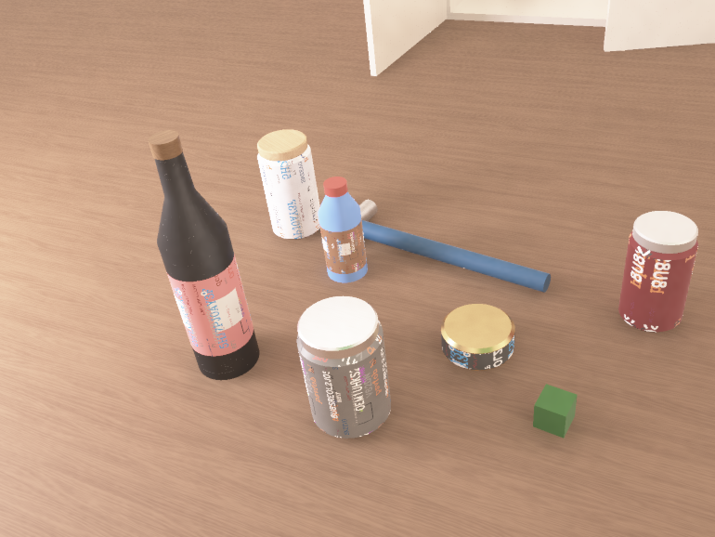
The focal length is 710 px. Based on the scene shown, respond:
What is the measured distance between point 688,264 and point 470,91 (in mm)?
747

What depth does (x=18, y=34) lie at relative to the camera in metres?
2.058

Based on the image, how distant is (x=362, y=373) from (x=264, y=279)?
1.113 feet

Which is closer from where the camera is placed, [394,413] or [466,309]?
[394,413]

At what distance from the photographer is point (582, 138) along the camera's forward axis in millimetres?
1217

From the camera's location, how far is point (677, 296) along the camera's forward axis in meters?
0.796

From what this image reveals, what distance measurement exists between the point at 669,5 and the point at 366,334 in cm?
114.0

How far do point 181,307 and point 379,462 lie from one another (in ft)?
0.903

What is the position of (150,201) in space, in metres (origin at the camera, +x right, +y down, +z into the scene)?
(-0.351, -0.114, 1.205)

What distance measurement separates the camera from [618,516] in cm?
65.2

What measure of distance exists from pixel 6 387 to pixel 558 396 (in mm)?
656

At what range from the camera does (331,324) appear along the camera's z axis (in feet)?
2.310

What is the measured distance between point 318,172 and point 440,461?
2.086 ft

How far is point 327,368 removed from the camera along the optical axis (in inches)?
27.10

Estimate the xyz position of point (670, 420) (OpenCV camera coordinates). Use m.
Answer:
(0.322, 0.156, 0.731)

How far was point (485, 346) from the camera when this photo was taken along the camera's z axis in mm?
795

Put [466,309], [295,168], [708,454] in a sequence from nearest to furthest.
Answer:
[708,454] → [466,309] → [295,168]

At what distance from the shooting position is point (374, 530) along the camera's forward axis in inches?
26.23

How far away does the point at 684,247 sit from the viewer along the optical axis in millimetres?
757

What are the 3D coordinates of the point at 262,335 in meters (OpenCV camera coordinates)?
(-0.121, 0.085, 0.901)

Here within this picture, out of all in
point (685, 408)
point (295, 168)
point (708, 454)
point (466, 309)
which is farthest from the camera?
point (295, 168)

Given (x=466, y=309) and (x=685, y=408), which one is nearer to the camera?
(x=685, y=408)

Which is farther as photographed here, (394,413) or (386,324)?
(386,324)
